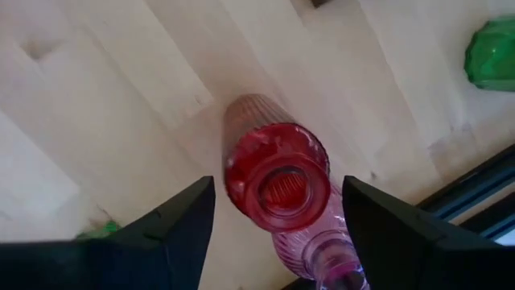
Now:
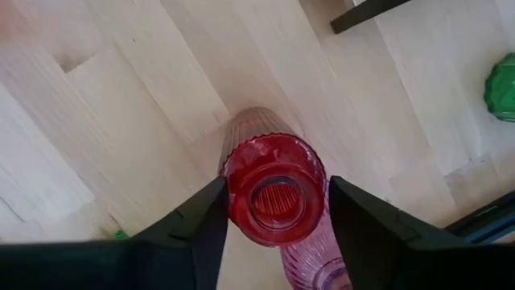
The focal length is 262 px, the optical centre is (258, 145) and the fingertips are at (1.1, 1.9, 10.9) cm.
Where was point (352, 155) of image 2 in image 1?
[336, 131]
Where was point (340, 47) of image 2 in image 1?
[321, 21]
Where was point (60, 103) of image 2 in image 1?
[34, 94]
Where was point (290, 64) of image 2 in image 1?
[271, 42]
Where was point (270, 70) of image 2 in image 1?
[251, 49]
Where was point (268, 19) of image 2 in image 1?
out of view
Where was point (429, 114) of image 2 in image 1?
[411, 87]
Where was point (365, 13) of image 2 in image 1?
out of view
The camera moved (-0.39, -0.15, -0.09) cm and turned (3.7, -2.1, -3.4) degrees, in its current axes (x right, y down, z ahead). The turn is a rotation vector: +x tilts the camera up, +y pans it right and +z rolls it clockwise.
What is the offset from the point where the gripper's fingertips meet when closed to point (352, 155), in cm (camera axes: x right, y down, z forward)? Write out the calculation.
Same point in image 1: (336, 131)
Lens distortion: small
Without the rotation = (336, 131) rotated by (-3.7, 2.1, 3.4) degrees = (347, 153)
Shift in x = 347 - 352 = -5 px, too small to triangulate
Depth by eye: about 23.7 cm
Right of the camera = (x - centre x) * depth / focal length = (352 - 258) * 23.7 / 262 = 8.5 cm
Down from the camera = (y - centre y) * depth / focal length = (155 - 145) * 23.7 / 262 = 0.9 cm
From the fingertips = (right, down, depth) - fingertips = (8.5, 0.9, 23.7) - (1.1, 1.9, 10.9) = (7.4, -1.0, 12.8) cm
If I closed now, would that point be between the fingertips? no
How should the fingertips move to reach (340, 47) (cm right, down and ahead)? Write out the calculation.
Same point in image 1: (321, 21)
Lens distortion: small
Without the rotation = (321, 21) rotated by (-3.7, 2.1, 3.4) degrees = (336, 44)
Shift in x = 336 - 340 = -4 px, too small to triangulate
Depth by eye: about 21.6 cm
Right of the camera = (x - centre x) * depth / focal length = (340 - 258) * 21.6 / 262 = 6.8 cm
Down from the camera = (y - centre y) * depth / focal length = (47 - 145) * 21.6 / 262 = -8.1 cm
From the fingertips = (right, down, depth) - fingertips = (6.8, -8.1, 21.6) - (1.1, 1.9, 10.9) = (5.7, -10.0, 10.7) cm
If I closed now, would that point be between the fingertips? no
